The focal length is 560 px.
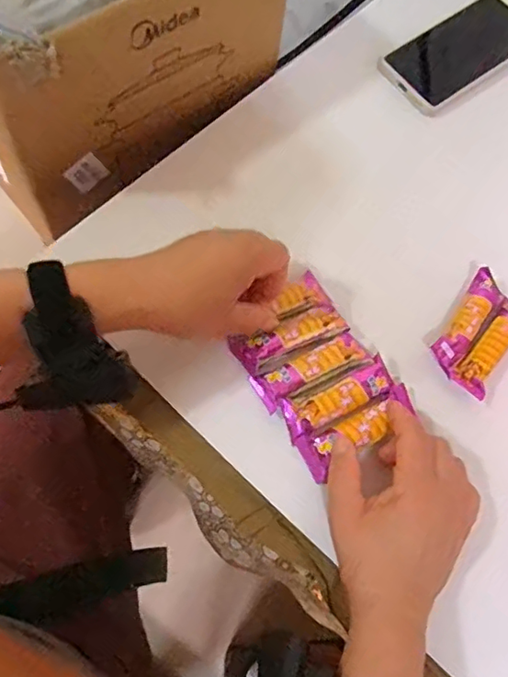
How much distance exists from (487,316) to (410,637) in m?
0.244

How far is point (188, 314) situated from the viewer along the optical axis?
1.161 feet

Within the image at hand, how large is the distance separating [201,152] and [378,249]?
171mm

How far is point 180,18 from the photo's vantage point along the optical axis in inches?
16.22

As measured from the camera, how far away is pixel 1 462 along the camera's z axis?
454mm

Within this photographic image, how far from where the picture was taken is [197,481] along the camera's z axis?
41.0 cm

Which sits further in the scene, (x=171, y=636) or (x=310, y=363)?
(x=171, y=636)

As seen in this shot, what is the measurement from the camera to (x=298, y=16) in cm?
74.8

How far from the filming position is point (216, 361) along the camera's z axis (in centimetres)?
41.6

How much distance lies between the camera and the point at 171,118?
0.489 metres

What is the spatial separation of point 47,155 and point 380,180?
27.5 centimetres

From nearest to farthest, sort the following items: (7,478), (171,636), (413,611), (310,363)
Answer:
(413,611) → (310,363) → (7,478) → (171,636)

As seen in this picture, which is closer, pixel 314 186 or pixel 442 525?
pixel 442 525

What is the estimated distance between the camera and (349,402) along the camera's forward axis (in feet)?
1.306

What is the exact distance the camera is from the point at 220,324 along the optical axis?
1.244 feet

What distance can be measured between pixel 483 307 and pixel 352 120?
203mm

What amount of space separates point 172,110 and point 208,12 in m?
0.083

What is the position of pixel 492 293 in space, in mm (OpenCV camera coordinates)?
(189, -35, 444)

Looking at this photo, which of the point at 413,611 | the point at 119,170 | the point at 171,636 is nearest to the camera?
the point at 413,611

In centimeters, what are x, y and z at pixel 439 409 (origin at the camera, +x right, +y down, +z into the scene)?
(14.3, 5.4, 42.9)

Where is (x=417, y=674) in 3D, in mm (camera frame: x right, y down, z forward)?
(94, 193, 315)

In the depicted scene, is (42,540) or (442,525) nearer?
(442,525)

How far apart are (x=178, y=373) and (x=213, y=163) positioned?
0.623 feet
